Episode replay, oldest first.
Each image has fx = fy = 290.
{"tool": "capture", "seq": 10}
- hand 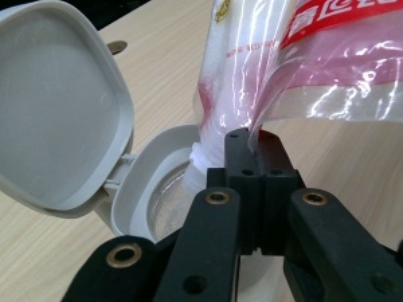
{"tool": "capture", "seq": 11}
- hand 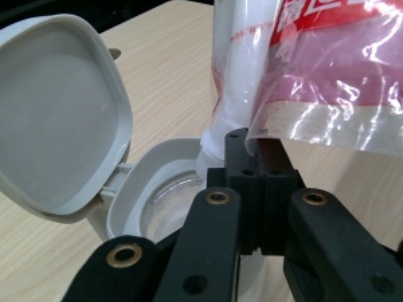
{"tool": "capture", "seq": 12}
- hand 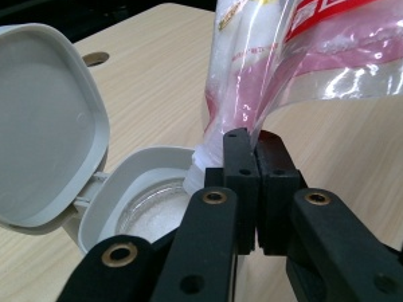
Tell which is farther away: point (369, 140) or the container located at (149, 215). point (369, 140)
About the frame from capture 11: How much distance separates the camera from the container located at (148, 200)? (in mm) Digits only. 165
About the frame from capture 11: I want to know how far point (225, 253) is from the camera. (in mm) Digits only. 58
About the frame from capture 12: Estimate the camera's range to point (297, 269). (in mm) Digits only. 77
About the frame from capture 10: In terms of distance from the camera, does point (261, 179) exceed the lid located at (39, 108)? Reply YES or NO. NO
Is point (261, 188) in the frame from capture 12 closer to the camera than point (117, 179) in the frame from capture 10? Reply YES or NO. YES
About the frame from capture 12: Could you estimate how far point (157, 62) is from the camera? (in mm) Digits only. 456
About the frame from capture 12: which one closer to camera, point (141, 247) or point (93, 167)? point (141, 247)
